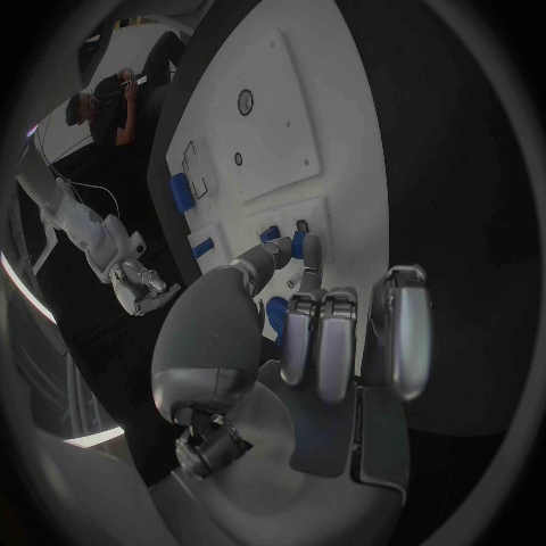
### What's the range from the camera to point (289,199)? Answer in cm. Number only.
14.9

### Point (189,246) — depth? Answer in cm. Number only.
41.6

### Tell me whether point (157,142) is closer to the camera than point (314,124).
No

### How far is point (306,138) from me, looking through this camera? Answer in cm. Number only.
10.3

